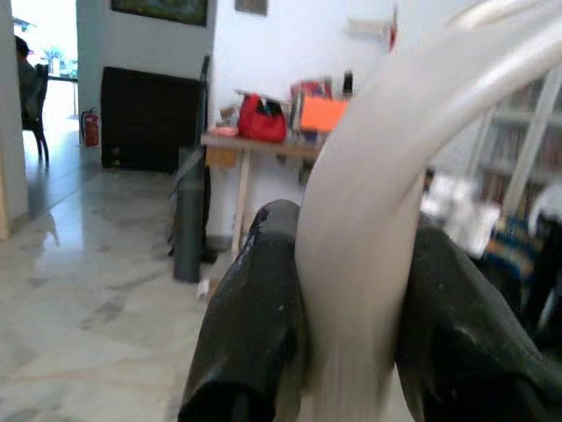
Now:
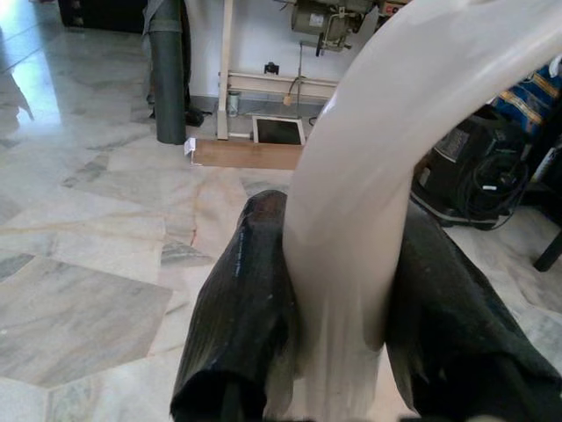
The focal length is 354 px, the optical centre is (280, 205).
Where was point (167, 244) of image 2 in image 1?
[173, 396]
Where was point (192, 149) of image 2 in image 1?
[205, 290]
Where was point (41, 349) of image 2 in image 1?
out of view
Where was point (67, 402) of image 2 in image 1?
out of view
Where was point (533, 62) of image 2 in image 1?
on the gripper
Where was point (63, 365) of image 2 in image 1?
out of view
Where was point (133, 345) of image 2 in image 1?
out of view
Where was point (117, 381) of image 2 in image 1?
out of view
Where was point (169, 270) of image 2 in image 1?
out of view
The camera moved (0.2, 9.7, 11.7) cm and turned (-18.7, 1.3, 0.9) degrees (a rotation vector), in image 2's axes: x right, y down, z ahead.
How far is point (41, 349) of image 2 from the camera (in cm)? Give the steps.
In image 1: out of view, so can't triangulate
Depth ~ 77.5 cm
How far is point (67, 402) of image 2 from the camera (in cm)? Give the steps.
In image 1: out of view, so can't triangulate
Depth ~ 69.8 cm
